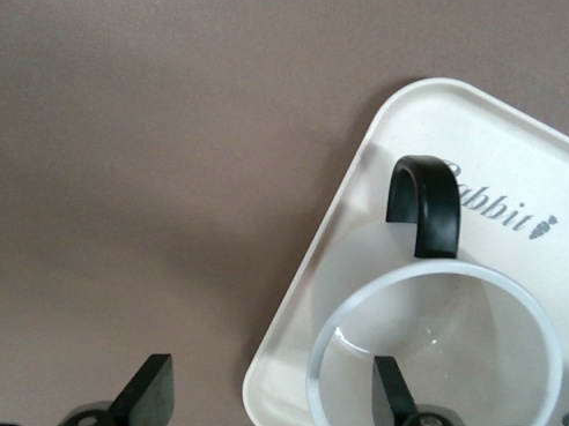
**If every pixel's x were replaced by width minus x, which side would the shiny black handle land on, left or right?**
left

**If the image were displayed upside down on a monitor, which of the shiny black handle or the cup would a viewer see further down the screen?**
the shiny black handle

